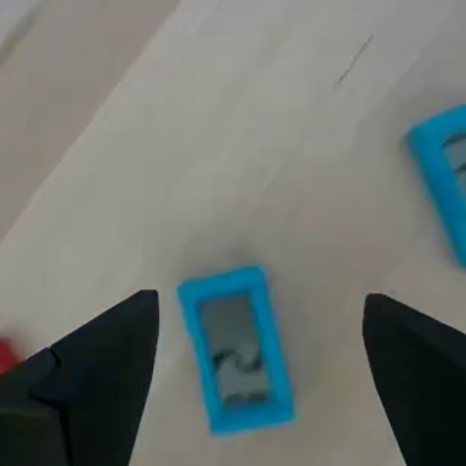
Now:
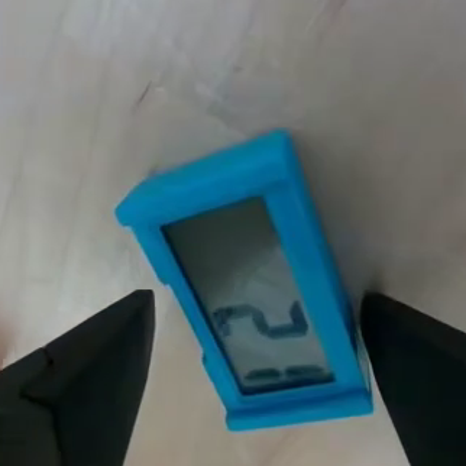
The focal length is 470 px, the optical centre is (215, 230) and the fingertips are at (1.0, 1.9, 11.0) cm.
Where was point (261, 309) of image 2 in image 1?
[239, 355]
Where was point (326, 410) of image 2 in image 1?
[266, 418]
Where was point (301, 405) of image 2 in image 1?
[253, 416]
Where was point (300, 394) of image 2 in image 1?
[256, 405]
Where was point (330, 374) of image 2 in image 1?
[271, 396]
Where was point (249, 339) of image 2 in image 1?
[230, 373]
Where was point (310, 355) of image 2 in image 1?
[261, 385]
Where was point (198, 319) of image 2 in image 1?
[204, 359]
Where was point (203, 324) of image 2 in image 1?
[206, 363]
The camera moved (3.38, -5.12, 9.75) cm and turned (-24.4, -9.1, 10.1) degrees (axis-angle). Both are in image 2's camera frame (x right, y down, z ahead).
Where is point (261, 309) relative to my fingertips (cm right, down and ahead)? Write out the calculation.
Same point in image 1: (239, 355)
Lens distortion: small
Without the rotation = (239, 355) rotated by (24.4, 9.1, -10.1) degrees = (319, 139)
Parallax in y = 139 - 309 = -170 px
Pixels from centre = 139 - 230 = -91 px
Depth = (focal length * move down - pixels from centre * move ahead) / parallax = (470 * (-5.12) - (-91) * 9.75) / (-170) = (-2406.4 - (-887.25)) / (-170) = -1519.15 / (-170) = 8.9 cm
Right of the camera = (x - centre x) * depth / focal length = (261 - 215) * 8.9 / 470 = 0.9 cm
Down from the camera = (y - centre y) * depth / focal length = (309 - 230) * 8.9 / 470 = 1.5 cm
Offset = (right, down, depth) - fingertips = (0.9, 1.5, 8.9) - (1.0, 1.9, 11.0) = (-0.1, -0.4, -2.1) cm
Would the fingertips close on that exact spot? maybe
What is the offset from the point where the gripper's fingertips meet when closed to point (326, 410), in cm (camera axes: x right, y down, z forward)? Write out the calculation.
Same point in image 1: (266, 418)
Lens distortion: small
Without the rotation = (266, 418) rotated by (24.4, 9.1, -10.1) degrees = (352, 194)
Parallax in y = 194 - 410 = -216 px
Pixels from centre = 194 - 230 = -36 px
Depth = (focal length * move down - pixels from centre * move ahead) / parallax = (470 * (-5.12) - (-36) * 9.75) / (-216) = (-2406.4 - (-351)) / (-216) = -2055.4 / (-216) = 9.5 cm
Right of the camera = (x - centre x) * depth / focal length = (326 - 215) * 9.5 / 470 = 2.2 cm
Down from the camera = (y - centre y) * depth / focal length = (410 - 230) * 9.5 / 470 = 3.6 cm
Offset = (right, down, depth) - fingertips = (2.2, 3.6, 9.5) - (1.0, 1.9, 11.0) = (1.2, 1.7, -1.5) cm
Would the fingertips close on that exact spot? maybe
